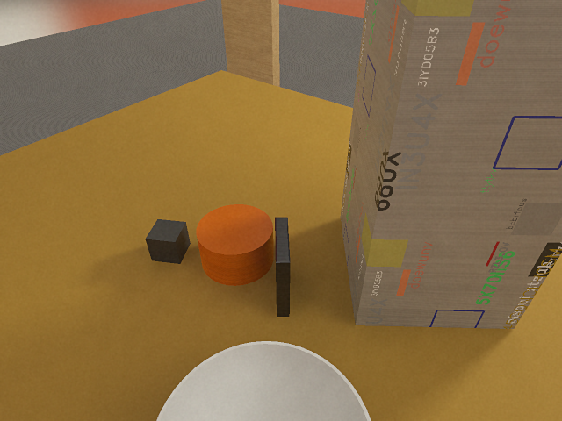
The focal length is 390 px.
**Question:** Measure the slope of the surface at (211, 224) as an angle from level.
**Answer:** 0 degrees

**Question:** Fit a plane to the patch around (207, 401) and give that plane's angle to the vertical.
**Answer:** 40 degrees

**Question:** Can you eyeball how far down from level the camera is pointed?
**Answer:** 39 degrees

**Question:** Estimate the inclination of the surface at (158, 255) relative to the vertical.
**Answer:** 0 degrees

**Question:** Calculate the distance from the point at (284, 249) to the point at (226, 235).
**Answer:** 61 millimetres

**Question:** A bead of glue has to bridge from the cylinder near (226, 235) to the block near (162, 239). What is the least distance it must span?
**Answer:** 15 millimetres

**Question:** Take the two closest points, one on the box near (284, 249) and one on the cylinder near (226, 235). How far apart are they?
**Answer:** 5 millimetres

